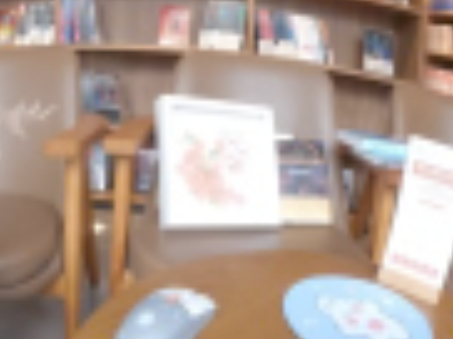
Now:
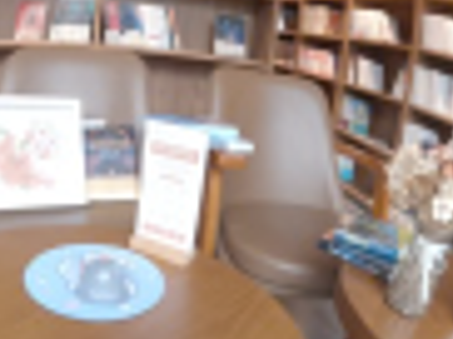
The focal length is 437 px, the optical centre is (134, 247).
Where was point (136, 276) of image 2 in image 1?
[400, 316]
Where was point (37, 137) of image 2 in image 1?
[227, 147]
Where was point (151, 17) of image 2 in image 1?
[303, 28]
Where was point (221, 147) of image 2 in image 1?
hidden
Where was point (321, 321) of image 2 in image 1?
out of view
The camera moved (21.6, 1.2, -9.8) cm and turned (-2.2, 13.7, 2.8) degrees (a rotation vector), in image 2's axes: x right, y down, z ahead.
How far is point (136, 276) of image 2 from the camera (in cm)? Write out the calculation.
Match in image 1: (400, 316)
Lens distortion: too large to triangulate
Estimated depth ≈ 64.7 cm
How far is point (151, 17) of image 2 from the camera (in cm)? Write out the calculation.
Match in image 1: (303, 28)
Lens distortion: too large to triangulate
Estimated depth ≈ 185.9 cm
